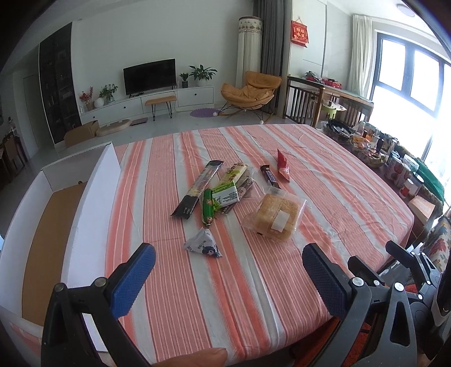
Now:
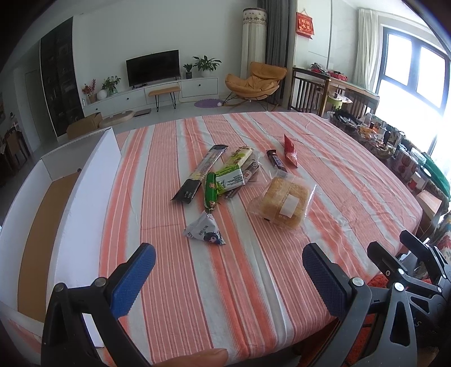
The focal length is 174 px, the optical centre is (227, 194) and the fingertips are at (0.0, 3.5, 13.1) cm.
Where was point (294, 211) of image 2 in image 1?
[284, 226]
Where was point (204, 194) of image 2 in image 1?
[202, 210]
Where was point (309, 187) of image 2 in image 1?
[299, 202]
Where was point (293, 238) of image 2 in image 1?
[284, 250]
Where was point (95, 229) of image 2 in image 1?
[100, 243]
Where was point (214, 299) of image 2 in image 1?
[213, 306]
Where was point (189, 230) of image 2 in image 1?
[188, 244]
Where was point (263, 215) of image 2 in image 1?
[257, 229]
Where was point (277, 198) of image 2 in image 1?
[269, 214]
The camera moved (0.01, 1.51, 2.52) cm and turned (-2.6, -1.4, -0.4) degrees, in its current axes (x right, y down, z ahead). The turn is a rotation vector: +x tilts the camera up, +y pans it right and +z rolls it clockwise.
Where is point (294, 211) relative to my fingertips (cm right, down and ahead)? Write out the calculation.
Match in image 1: (284, 226)
Lens distortion: small
Corrected for the turn = (284, 226) rotated by (2.6, 1.4, 0.4) degrees = (288, 219)
Disparity in y = 219 − 211 = 8 px, too small to triangulate
Depth ≈ 25.2 cm
Right of the camera ≈ 10.2 cm
Down from the camera ≈ 2.7 cm
Offset = (right, down, depth) − fingertips = (10.2, 2.7, 25.2) − (0.0, 3.5, 13.1) = (10.2, -0.8, 12.1) cm
Would closing now pinch that exact spot? no
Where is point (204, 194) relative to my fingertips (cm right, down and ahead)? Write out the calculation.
Match in image 1: (202, 210)
Lens distortion: small
Corrected for the turn = (202, 210) rotated by (2.6, 1.4, 0.4) degrees = (206, 202)
Disparity in y = 202 − 194 = 8 px, too small to triangulate
Depth ≈ 31.5 cm
Right of the camera = (x − centre x) × depth ÷ focal length = (204 − 227) × 31.5 ÷ 174 = -4.2 cm
Down from the camera = (y − centre y) × depth ÷ focal length = (194 − 194) × 31.5 ÷ 174 = 0.0 cm
Offset = (right, down, depth) − fingertips = (-4.2, 0.0, 31.5) − (0.0, 3.5, 13.1) = (-4.2, -3.5, 18.4) cm
Would closing now pinch that exact spot? no
